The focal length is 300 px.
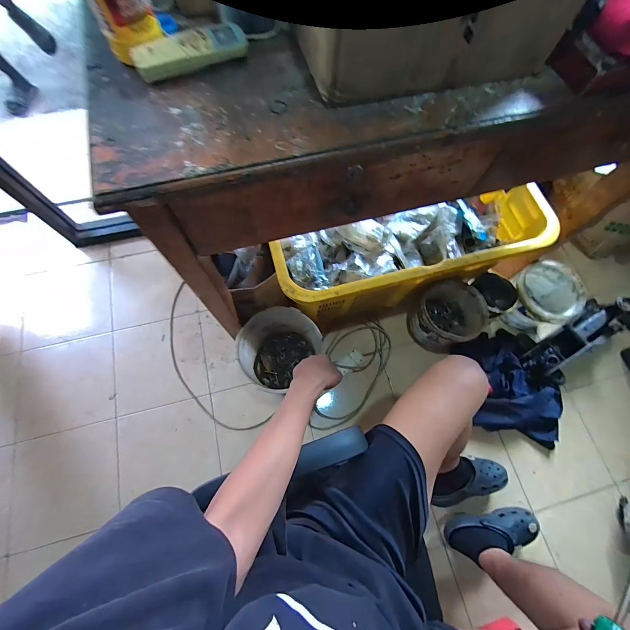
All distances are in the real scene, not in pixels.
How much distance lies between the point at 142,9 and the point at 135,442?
104.8cm

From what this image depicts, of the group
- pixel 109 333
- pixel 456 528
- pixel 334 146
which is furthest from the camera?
pixel 109 333

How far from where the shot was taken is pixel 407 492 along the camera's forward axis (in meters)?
0.453

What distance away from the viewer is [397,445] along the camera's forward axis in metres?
0.472

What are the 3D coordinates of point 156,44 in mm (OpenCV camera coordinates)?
(-190, -323, 355)

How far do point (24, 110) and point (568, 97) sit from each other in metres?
2.820

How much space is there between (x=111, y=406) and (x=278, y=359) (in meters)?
0.594

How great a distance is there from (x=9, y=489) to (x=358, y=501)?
1149 millimetres

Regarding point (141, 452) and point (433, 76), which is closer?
point (433, 76)

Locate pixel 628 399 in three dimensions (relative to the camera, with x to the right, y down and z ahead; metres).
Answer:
(1.121, 0.303, 1.060)

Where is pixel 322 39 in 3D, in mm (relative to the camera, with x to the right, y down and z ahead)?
(8, -295, 318)

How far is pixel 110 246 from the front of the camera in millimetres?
1248

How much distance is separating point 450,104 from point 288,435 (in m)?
0.486

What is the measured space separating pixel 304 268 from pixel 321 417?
1.592 ft

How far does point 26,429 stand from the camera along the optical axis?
3.139 ft

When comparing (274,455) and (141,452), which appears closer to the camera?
(274,455)

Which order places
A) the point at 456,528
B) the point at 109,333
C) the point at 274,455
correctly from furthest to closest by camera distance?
the point at 109,333, the point at 456,528, the point at 274,455

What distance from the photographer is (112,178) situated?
0.317m

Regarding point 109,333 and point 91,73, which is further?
point 109,333

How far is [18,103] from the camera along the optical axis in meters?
1.799

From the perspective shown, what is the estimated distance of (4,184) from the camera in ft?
3.024

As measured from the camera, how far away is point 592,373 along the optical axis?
111.2 cm

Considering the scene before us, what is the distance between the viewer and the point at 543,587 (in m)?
0.544
